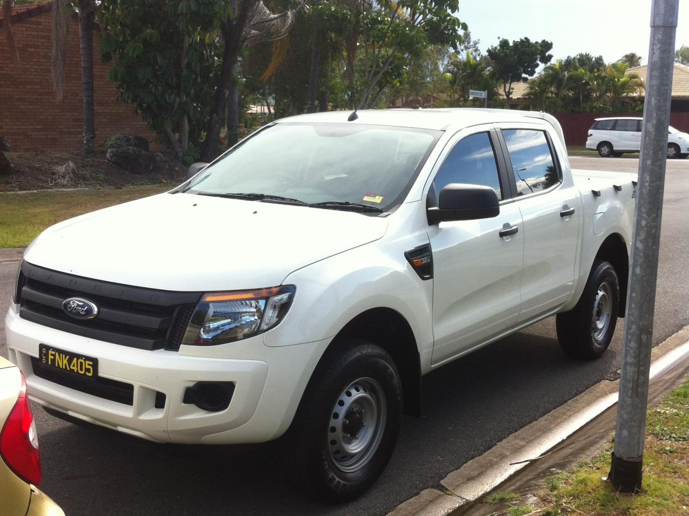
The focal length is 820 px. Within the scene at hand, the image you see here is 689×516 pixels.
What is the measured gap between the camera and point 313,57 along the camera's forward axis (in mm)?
29969

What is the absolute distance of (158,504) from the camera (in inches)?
151

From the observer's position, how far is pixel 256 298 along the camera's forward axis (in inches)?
133

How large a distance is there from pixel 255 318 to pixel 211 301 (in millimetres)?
193

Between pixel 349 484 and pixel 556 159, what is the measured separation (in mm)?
3128

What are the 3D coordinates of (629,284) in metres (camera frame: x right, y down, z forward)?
(1.26, 0.12, 3.63)

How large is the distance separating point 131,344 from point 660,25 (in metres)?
2.54

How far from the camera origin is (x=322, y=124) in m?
5.25

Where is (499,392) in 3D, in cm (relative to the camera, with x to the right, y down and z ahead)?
(106, 93, 563)

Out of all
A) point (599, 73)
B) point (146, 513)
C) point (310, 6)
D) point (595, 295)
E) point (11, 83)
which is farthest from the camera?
point (599, 73)

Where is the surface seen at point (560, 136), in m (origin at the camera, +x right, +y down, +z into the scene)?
(1.62, -0.92, 6.15)

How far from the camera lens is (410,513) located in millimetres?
3844

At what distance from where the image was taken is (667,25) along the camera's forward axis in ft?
11.0

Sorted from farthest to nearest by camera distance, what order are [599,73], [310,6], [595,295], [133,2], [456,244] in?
[599,73]
[310,6]
[133,2]
[595,295]
[456,244]

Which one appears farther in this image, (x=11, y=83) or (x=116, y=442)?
(x=11, y=83)

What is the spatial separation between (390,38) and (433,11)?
5.89 feet

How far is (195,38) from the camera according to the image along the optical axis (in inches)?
736

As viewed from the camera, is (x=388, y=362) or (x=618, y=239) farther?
(x=618, y=239)

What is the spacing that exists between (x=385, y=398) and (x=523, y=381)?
87.3 inches

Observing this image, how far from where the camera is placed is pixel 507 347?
22.2ft

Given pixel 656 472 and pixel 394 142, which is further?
pixel 394 142

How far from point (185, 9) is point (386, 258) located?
1453 centimetres

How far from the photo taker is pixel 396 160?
4.66 m
